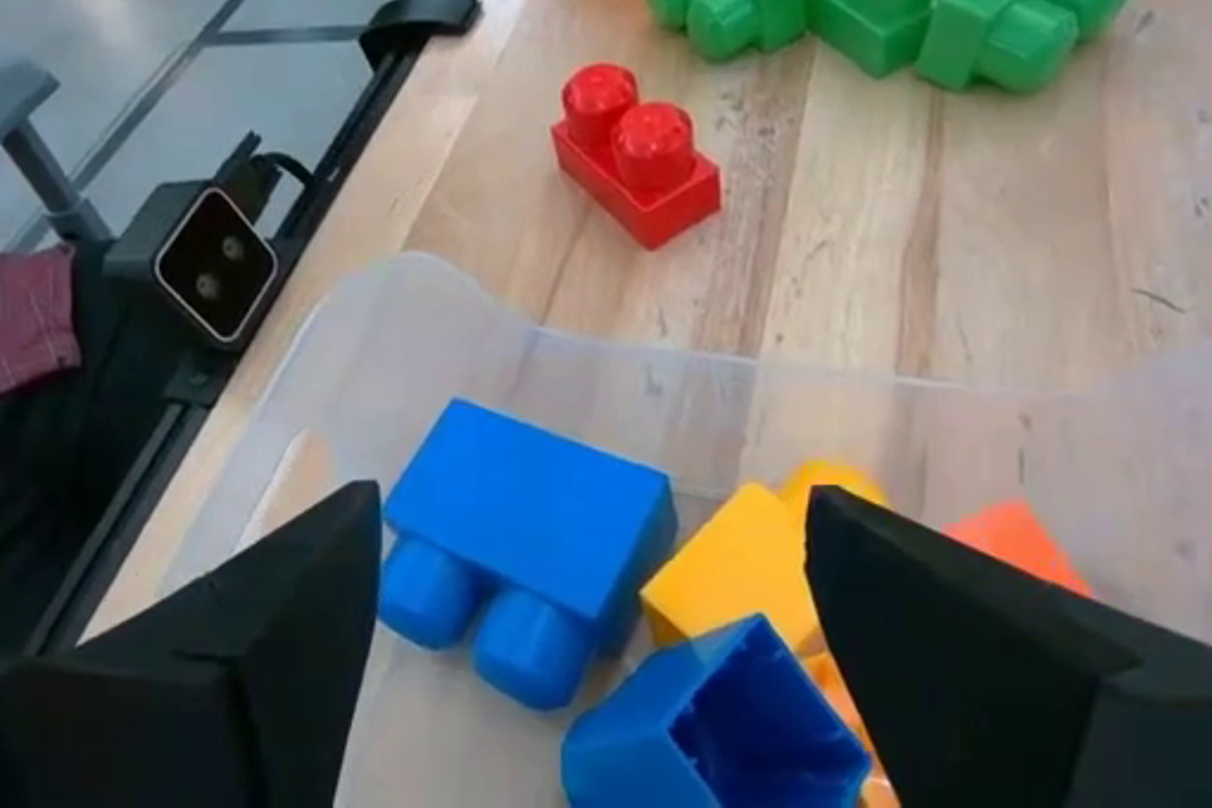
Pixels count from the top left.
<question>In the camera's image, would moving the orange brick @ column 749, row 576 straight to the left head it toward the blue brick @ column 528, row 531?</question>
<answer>yes</answer>
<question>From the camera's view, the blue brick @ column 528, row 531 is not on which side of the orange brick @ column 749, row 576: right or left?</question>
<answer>right</answer>
